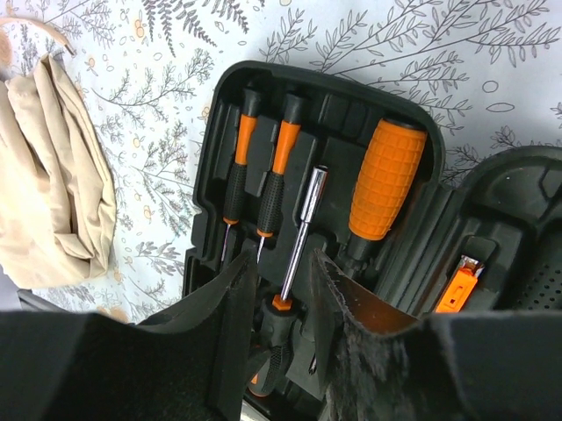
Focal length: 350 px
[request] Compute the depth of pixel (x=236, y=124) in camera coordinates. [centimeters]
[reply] 21.6 centimeters
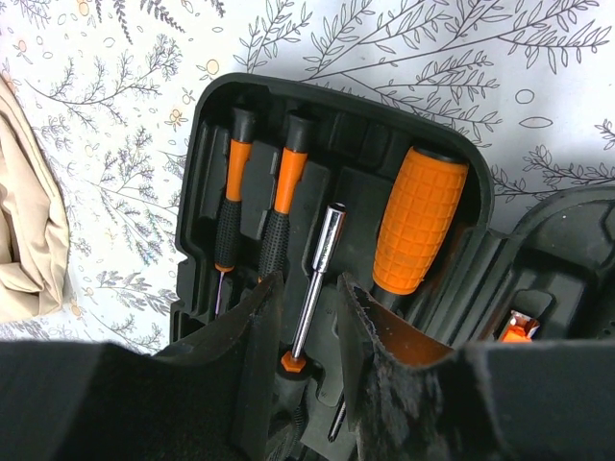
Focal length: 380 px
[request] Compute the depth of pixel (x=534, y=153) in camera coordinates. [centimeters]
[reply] 15.2 centimeters
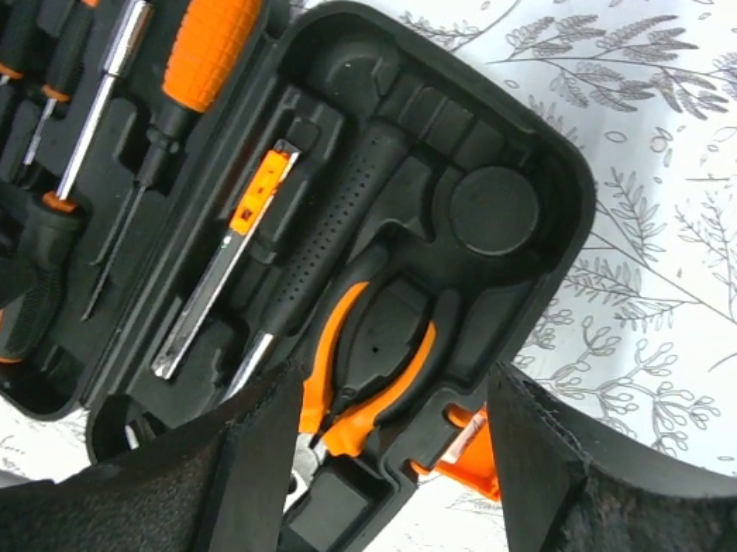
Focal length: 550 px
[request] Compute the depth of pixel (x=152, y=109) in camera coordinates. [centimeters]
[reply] 25.9 centimeters
